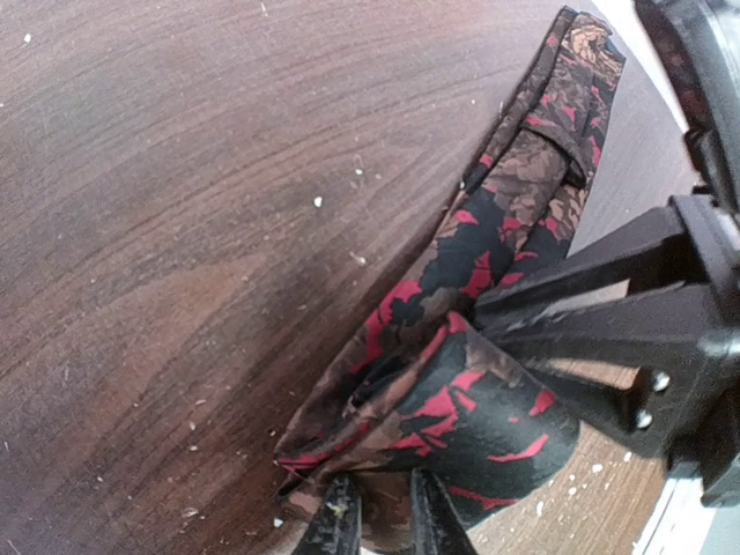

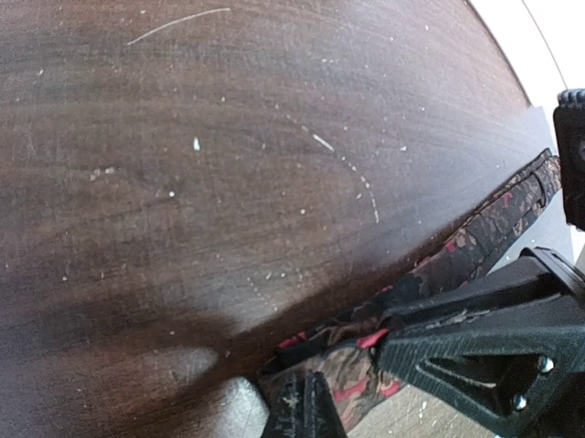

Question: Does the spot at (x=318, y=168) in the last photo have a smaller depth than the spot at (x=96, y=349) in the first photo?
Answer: No.

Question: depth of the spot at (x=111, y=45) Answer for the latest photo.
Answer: Approximately 9.2 cm.

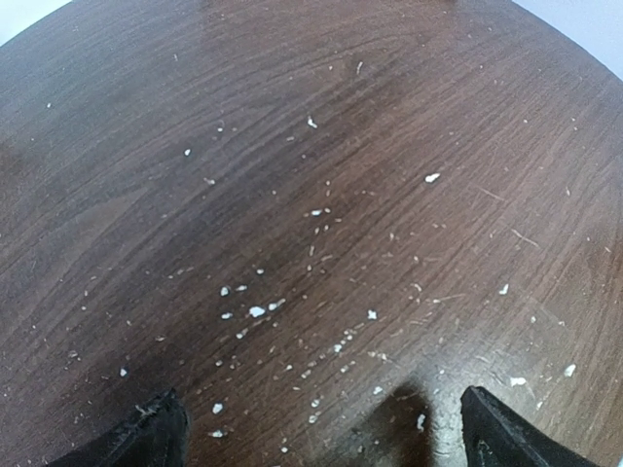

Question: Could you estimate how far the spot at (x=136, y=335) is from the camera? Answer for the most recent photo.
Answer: Approximately 11.5 cm.

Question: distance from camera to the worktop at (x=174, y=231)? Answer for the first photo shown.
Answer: Approximately 11.1 cm.

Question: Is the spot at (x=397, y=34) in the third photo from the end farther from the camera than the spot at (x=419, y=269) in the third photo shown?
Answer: Yes.

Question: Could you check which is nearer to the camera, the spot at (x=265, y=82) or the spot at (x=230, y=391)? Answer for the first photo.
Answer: The spot at (x=230, y=391).

